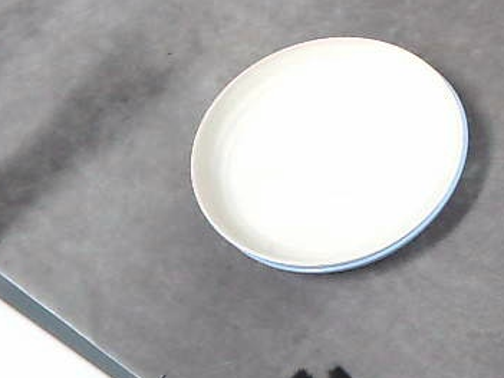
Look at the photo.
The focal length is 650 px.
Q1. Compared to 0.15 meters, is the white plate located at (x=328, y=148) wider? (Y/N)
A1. Y.

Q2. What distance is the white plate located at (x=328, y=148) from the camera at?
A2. Roughly 49.7 centimeters from the viewpoint.

